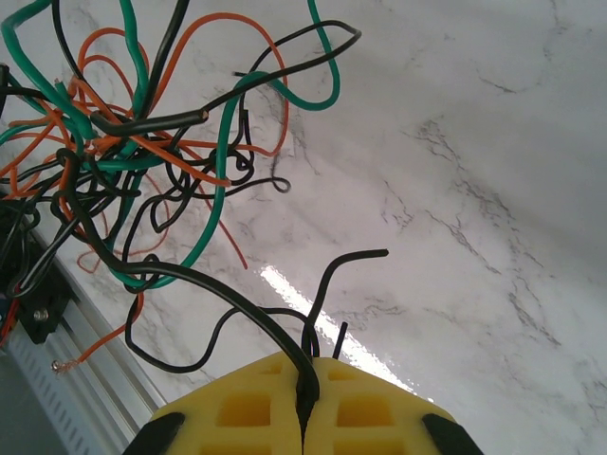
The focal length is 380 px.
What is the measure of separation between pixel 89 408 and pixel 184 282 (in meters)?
0.161

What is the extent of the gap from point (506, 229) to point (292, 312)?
128 millimetres

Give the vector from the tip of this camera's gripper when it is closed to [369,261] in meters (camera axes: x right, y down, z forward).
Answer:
(0.037, -0.018, 0.118)

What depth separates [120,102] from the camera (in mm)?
321

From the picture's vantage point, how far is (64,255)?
0.353 m

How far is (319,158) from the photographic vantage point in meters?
0.228

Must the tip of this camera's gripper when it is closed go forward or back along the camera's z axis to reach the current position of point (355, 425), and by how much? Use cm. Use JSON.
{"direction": "back", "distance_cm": 2.2}

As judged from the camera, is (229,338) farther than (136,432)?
No

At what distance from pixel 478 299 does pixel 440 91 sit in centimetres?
10.9

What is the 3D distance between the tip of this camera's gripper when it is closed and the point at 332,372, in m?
0.016

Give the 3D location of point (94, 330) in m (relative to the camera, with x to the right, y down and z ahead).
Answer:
(-0.185, 0.088, 0.328)

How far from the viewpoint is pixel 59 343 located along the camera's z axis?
13.89 inches

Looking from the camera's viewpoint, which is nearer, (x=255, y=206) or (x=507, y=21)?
(x=507, y=21)

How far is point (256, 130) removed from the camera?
252mm

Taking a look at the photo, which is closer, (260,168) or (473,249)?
(473,249)

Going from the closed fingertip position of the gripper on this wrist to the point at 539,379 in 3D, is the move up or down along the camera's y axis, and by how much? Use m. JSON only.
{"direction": "down", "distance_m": 0.033}

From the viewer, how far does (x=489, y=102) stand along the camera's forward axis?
18.5 centimetres

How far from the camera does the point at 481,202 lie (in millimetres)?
185

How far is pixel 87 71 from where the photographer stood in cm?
34.5

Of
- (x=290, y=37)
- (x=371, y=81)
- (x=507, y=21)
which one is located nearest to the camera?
(x=507, y=21)

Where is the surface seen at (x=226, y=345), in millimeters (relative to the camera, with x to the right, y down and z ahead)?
(-53, 79, 257)

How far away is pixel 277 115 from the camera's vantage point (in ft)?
0.801

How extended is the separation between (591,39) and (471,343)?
0.492 ft

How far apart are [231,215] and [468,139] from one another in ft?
0.507

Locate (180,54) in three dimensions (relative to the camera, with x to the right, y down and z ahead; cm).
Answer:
(-8.8, -12.6, 26.6)

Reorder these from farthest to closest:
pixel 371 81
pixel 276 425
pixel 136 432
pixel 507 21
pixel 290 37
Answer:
pixel 136 432
pixel 290 37
pixel 371 81
pixel 507 21
pixel 276 425

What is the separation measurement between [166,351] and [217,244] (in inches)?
3.78
